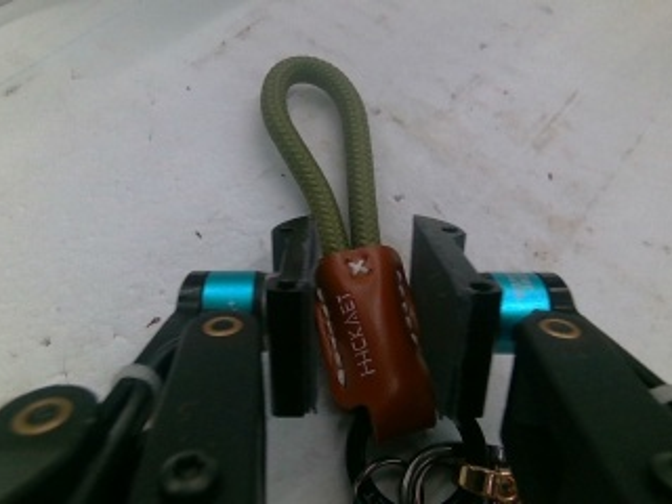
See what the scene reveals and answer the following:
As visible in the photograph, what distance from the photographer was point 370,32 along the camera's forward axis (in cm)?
15.4

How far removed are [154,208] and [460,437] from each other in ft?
0.304

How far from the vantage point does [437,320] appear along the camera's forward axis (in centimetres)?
8.3

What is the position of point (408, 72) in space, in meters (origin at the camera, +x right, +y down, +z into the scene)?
(0.023, -0.057, 0.146)

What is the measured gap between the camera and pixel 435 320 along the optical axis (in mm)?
83

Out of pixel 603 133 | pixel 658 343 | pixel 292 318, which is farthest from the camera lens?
pixel 603 133

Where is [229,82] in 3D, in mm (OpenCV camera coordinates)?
(-33, -53, 142)

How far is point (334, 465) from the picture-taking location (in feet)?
0.313

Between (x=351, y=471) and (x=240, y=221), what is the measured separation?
0.216ft

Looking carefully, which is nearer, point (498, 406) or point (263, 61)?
point (498, 406)

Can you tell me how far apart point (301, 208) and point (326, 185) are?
0.018 metres

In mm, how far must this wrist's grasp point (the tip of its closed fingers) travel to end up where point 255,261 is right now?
27

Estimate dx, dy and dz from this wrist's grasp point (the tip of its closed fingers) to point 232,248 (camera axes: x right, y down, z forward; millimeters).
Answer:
(-33, -8, 3)

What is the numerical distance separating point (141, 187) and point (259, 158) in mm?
33

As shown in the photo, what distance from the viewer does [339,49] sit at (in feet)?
0.493

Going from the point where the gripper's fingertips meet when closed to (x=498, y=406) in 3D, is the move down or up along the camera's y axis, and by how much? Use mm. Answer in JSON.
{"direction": "down", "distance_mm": 24}

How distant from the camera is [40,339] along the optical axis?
0.342 feet

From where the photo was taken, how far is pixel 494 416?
9.2 cm

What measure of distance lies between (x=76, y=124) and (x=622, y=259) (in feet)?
0.515

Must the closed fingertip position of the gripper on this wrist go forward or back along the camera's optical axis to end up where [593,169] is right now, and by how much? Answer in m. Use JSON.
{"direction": "forward", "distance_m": 0.018}

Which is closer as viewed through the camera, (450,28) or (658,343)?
(658,343)

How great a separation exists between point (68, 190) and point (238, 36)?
0.074 meters

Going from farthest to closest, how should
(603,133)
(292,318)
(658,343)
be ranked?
(603,133) > (658,343) > (292,318)

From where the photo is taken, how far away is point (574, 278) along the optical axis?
0.117 meters

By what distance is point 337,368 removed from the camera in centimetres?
8.9

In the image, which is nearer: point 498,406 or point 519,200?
point 498,406

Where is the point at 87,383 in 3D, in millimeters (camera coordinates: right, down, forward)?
(-56, 29, 100)
